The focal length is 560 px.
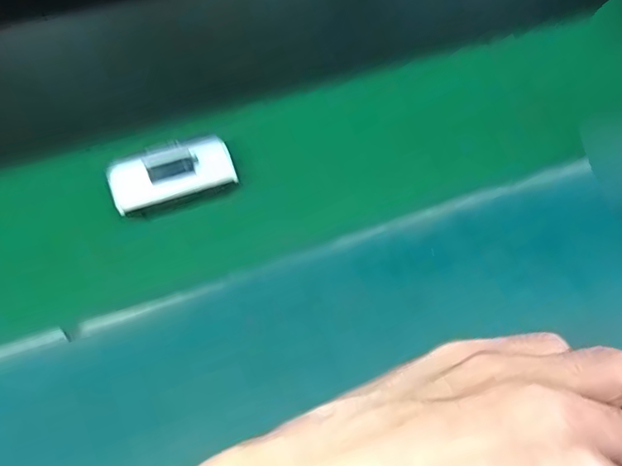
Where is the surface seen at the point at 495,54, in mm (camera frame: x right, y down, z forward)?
(142, -138, 429)

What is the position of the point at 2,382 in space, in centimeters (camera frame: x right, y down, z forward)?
(-15.9, 7.7, 28.6)

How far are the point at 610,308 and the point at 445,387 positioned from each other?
182 mm

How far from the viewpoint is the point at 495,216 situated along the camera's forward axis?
34.1 centimetres

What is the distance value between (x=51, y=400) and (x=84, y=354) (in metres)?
0.027

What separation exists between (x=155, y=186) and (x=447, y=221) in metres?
0.181

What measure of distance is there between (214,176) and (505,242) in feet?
0.605

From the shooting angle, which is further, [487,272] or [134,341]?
[487,272]

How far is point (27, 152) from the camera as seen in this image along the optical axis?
2.334 feet

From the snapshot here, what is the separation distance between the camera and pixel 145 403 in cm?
28.8

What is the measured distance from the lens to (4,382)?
286 mm

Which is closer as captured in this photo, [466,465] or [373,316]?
[466,465]

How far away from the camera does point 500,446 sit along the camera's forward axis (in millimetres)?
168

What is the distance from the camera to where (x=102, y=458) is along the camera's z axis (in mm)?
274

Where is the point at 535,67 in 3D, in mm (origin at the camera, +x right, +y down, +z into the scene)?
(173, -127, 427)

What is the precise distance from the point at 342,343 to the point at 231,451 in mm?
144

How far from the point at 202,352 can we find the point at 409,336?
0.119 m

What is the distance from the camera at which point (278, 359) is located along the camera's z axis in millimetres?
313

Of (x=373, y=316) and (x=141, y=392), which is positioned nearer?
(x=141, y=392)

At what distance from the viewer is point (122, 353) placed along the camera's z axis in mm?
295

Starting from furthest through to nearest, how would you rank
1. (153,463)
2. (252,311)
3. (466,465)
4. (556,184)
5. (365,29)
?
(365,29) → (556,184) → (252,311) → (153,463) → (466,465)

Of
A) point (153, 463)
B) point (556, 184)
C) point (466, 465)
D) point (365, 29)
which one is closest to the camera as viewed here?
point (466, 465)

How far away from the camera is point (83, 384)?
0.287 m
